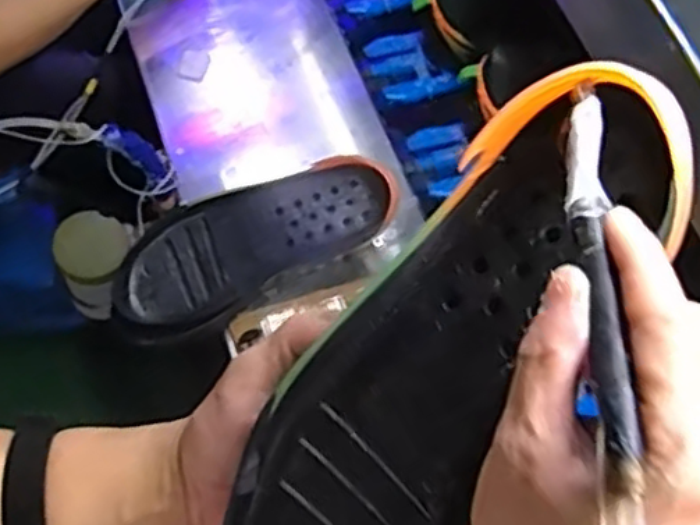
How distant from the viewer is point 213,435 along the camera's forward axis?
39.2cm

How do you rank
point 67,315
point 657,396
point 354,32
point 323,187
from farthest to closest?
point 67,315 → point 354,32 → point 323,187 → point 657,396

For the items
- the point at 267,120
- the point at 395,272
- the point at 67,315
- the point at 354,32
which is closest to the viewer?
the point at 395,272

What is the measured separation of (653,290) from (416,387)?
12.6 centimetres

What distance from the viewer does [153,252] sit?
31.95 inches

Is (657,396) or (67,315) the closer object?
(657,396)

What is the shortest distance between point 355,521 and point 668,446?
157mm

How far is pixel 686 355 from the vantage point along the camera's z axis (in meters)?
0.258

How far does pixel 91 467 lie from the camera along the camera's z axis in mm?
408

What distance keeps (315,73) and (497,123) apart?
68.3 centimetres

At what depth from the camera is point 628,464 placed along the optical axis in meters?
0.246

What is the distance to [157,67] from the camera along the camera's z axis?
1004mm

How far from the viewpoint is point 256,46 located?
1024 mm

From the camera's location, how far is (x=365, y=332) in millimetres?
372

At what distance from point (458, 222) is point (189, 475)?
0.578ft

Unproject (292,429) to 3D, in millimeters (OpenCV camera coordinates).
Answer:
(-26, 75, 375)

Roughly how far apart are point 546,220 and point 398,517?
0.140m

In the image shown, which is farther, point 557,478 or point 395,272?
point 395,272

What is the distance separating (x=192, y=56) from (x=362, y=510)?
0.761m

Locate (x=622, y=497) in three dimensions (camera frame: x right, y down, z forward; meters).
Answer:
(0.078, 0.068, 0.242)

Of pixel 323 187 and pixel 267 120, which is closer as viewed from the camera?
pixel 323 187

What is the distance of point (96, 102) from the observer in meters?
1.026

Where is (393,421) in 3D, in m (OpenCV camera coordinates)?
(0.019, 0.069, 0.366)
